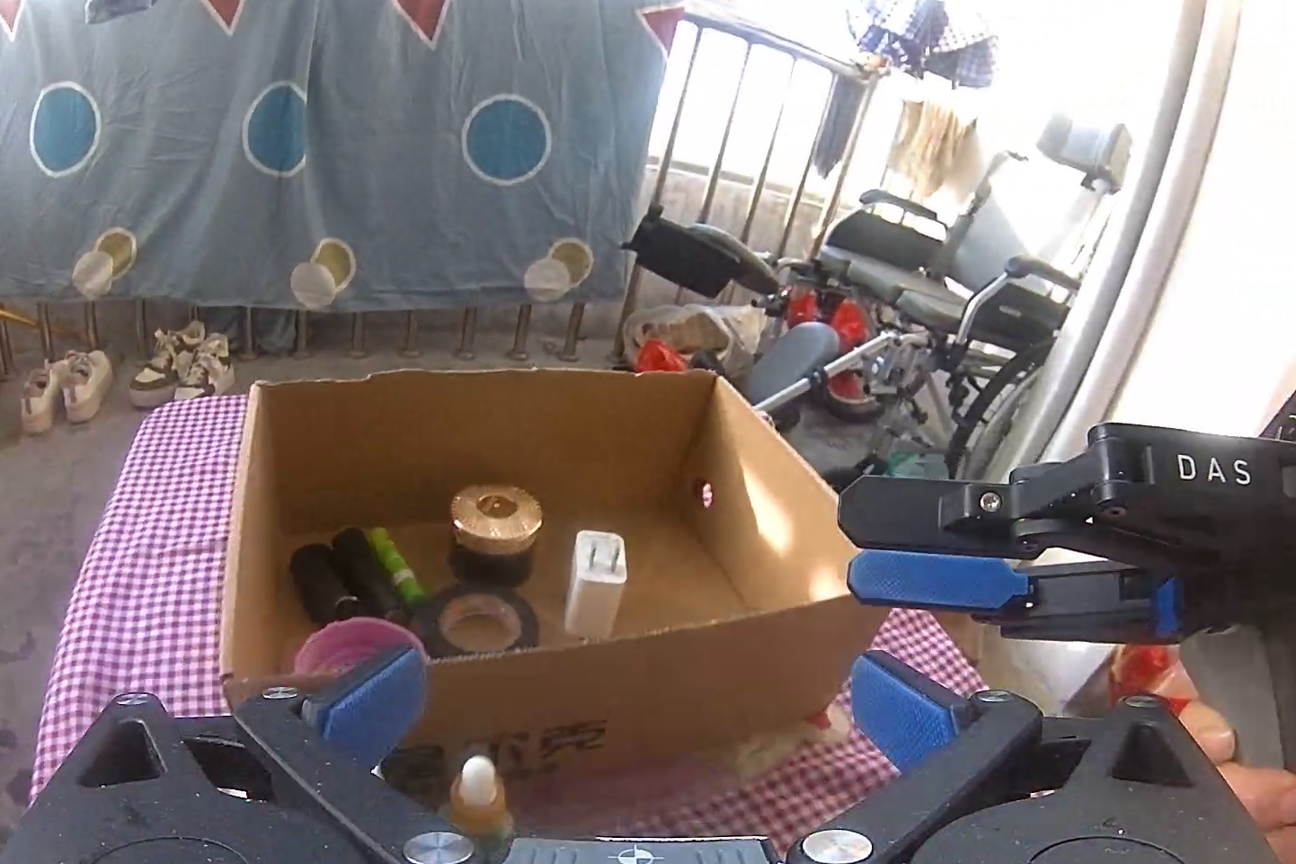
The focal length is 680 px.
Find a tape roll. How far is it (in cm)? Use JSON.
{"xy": [475, 620], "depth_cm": 35.0}
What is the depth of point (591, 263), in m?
1.569
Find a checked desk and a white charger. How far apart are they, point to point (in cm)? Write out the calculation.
Checked desk: at (122, 551), depth ~ 32.3 cm
White charger: at (596, 592), depth ~ 34.7 cm
Difference across the image ~ 29.4 cm
Depth difference = 34.7 - 32.3 = 2.4 cm
Total distance = sqrt(difference across the image**2 + depth difference**2) = sqrt(29.4**2 + 2.4**2) = 29.5 cm
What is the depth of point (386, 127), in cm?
119.4
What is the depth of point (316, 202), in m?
1.229
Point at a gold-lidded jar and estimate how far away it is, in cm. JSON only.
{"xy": [496, 527], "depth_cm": 36.5}
